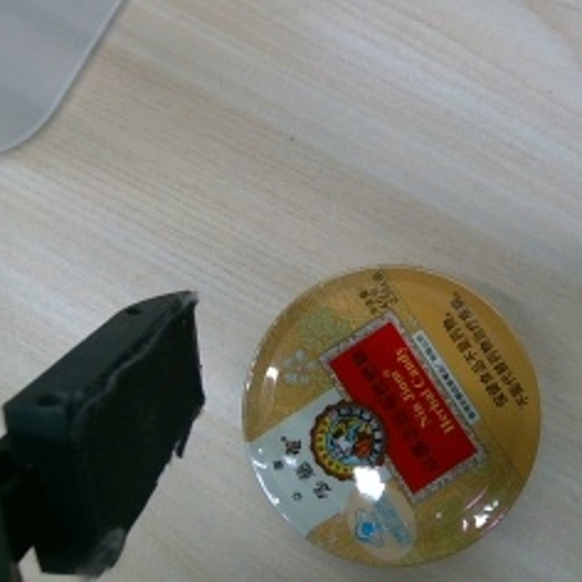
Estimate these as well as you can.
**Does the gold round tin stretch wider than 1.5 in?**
yes

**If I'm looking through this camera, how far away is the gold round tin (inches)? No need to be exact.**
about 5 in

